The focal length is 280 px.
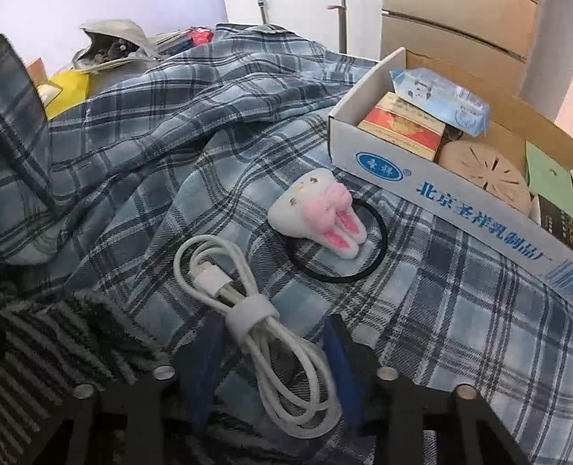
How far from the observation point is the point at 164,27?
6.969 ft

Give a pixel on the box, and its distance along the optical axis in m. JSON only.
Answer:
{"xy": [476, 214], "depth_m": 0.137}

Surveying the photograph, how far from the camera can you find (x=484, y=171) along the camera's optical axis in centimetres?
16.3

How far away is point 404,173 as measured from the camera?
0.154 meters

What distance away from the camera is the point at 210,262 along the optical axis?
0.150 m

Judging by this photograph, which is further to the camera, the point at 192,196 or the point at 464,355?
the point at 192,196

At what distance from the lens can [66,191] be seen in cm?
16.8

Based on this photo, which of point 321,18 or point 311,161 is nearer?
point 311,161

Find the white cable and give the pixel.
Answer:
(254, 308)

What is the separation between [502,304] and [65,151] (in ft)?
1.105

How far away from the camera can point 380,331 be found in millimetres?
125

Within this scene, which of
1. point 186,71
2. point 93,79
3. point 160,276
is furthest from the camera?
point 93,79

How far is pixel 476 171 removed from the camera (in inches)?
6.39

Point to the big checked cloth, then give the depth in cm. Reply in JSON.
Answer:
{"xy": [191, 127], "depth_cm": 18.9}

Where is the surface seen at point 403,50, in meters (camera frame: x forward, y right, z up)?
(0.229, 0.125, 0.193)

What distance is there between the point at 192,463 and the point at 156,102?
26.6cm

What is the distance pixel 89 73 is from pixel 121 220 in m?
0.276

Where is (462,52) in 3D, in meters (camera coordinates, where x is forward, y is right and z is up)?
(0.644, 0.594, 0.608)

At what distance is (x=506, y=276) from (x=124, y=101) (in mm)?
318

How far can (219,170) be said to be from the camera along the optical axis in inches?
7.34
